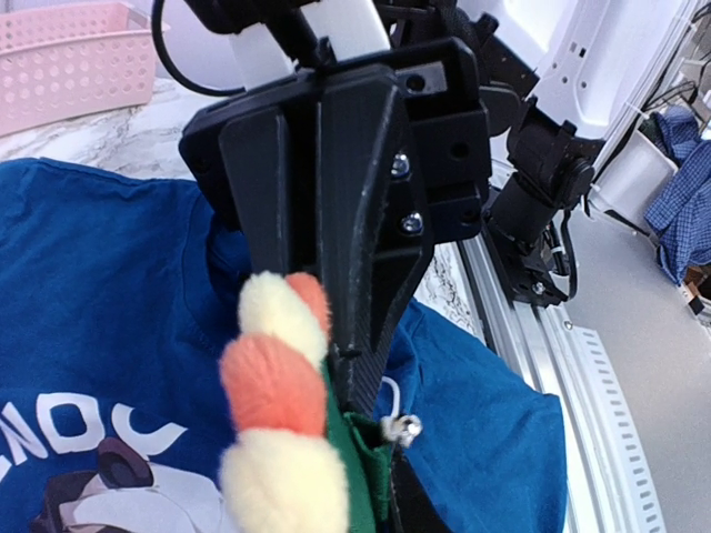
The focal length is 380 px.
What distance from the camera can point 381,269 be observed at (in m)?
0.11

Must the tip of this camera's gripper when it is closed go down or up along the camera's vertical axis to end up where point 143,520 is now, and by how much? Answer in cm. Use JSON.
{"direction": "down", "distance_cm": 4.8}

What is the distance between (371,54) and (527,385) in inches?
9.45

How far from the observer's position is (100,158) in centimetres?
26.1

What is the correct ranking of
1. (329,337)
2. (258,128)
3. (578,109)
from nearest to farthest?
(329,337), (258,128), (578,109)

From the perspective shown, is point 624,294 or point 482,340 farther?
point 624,294

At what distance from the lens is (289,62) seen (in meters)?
0.10

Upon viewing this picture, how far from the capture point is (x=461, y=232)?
132 millimetres

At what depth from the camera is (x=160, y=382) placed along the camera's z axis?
15.6 centimetres

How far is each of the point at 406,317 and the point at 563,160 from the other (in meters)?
0.20

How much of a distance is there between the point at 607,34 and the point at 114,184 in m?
0.38

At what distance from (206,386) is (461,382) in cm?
14.2

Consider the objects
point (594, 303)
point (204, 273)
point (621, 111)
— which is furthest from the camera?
point (621, 111)

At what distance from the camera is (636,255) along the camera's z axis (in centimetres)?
53.1

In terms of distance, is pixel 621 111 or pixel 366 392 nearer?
pixel 366 392

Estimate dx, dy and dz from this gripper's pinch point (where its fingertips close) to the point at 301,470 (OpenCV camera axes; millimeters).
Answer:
(-6, -30, -56)

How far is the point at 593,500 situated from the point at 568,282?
0.773 ft

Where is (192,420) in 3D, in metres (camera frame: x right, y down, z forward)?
(-0.070, 0.070, 0.148)

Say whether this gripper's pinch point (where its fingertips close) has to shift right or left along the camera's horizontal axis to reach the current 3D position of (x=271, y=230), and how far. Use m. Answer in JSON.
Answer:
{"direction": "left", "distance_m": 0.018}

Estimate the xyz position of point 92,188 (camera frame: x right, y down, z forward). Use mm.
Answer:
(-180, -50, 218)

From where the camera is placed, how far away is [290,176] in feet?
0.29

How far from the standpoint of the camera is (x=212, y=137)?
103 mm

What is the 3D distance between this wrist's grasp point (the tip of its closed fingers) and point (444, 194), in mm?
86

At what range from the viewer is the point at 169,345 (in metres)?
0.17

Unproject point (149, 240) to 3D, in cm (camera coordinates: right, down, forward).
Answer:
(-12.2, -1.2, 20.7)

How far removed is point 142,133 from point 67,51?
0.11 m

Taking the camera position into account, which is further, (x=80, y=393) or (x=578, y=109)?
(x=578, y=109)
